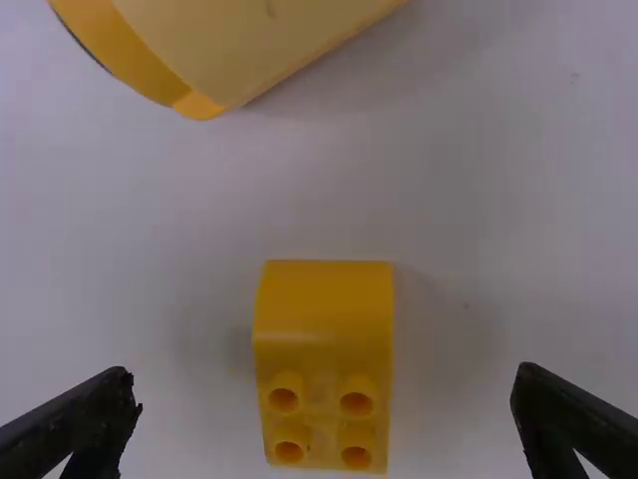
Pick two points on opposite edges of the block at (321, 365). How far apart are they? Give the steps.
Actual span ≈ 3.0 cm
Edges: (256, 365), (393, 367)
Span in the image = √((393 − 256)² + (367 − 365)²) = 137 px
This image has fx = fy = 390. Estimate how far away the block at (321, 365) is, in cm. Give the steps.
Depth = focal length × actual span / span in the image = 390 × 3.0 / 137 = 8.5 cm
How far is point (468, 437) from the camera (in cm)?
11.5
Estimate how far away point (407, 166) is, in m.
0.088
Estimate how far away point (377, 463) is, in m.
0.093
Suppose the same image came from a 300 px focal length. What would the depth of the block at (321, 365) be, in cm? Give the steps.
Depth = focal length × actual span / span in the image = 300 × 3.0 / 137 = 6.6 cm
